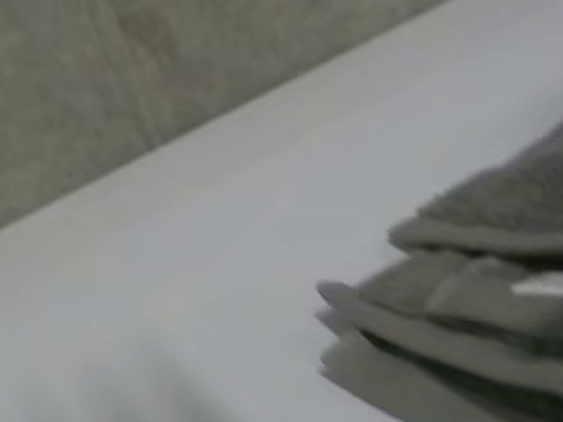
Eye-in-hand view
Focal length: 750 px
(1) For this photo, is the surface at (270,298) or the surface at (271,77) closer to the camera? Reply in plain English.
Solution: The surface at (270,298), I think.
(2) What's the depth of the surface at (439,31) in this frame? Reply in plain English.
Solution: It's about 70.5 centimetres away.
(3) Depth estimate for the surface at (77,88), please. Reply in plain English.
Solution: Maybe 64.3 centimetres.
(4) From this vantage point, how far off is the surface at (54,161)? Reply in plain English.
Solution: Roughly 64.7 centimetres.
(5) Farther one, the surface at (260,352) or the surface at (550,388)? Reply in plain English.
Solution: That would be the surface at (260,352).
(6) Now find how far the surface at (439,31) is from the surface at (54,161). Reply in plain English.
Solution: Close to 37.1 centimetres.
